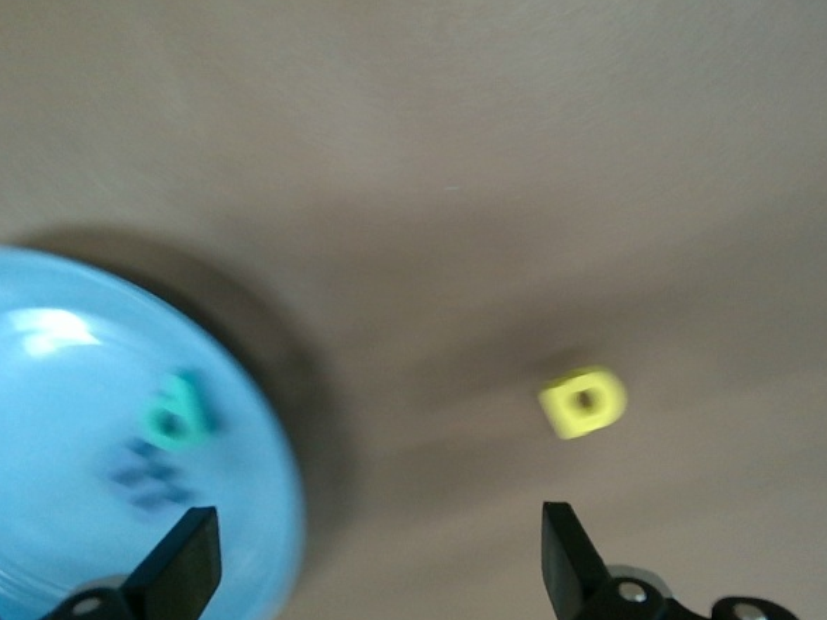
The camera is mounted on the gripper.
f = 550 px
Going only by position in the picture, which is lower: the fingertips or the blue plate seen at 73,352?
The fingertips
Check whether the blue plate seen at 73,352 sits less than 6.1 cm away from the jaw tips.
No
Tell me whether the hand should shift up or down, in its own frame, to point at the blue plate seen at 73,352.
Up
